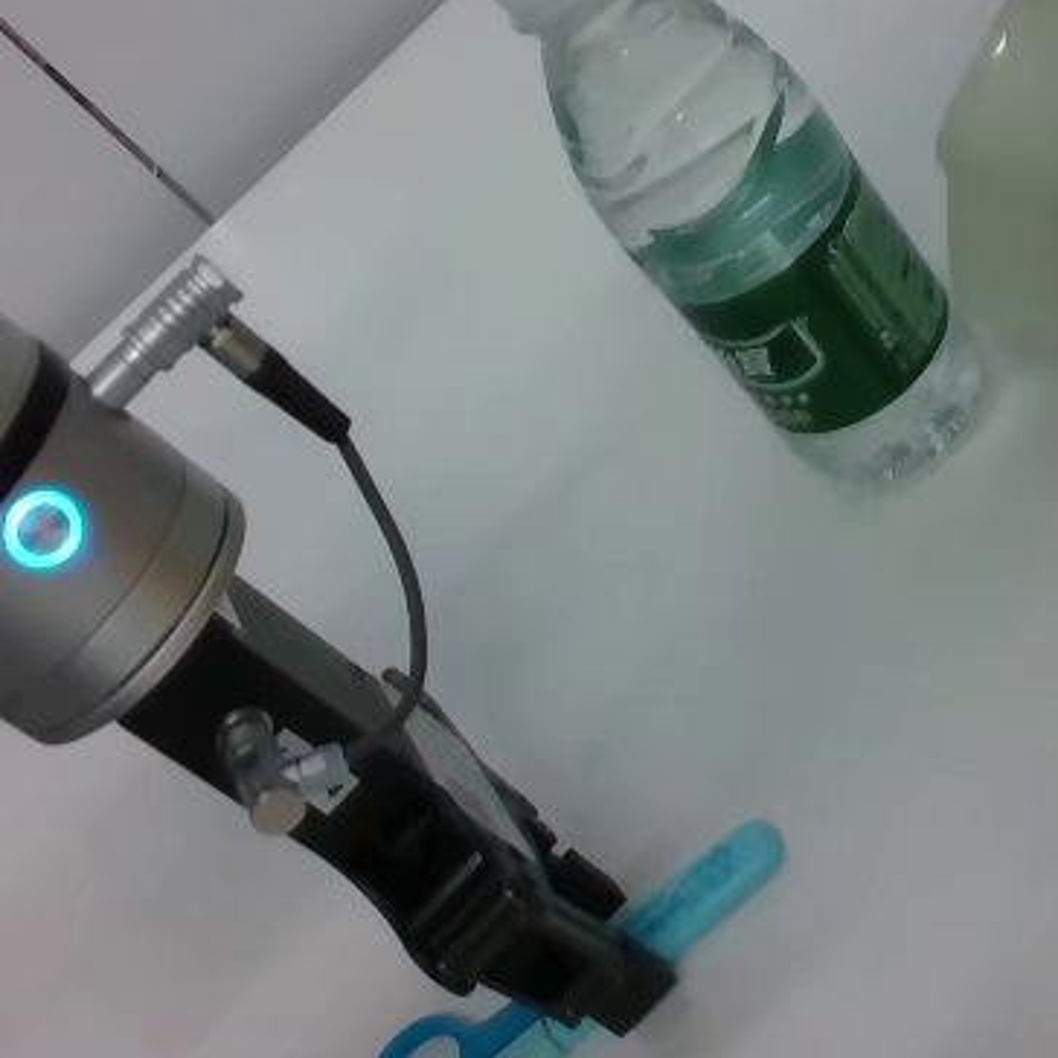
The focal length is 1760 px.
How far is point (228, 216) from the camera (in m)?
0.819
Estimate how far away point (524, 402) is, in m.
0.590
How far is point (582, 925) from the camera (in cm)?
37.4
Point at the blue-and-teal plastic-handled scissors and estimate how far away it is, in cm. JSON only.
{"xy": [513, 1050], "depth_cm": 41.5}
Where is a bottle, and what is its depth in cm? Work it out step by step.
Location: (707, 155)
Endpoints: (632, 253), (816, 102)
Apparent span = √((816 - 632)² + (253 - 102)²) = 238 px
Physical span ≈ 5.6 cm
Distance = focal length × physical span / apparent span = 1760 × 5.6 / 238 = 41.4 cm
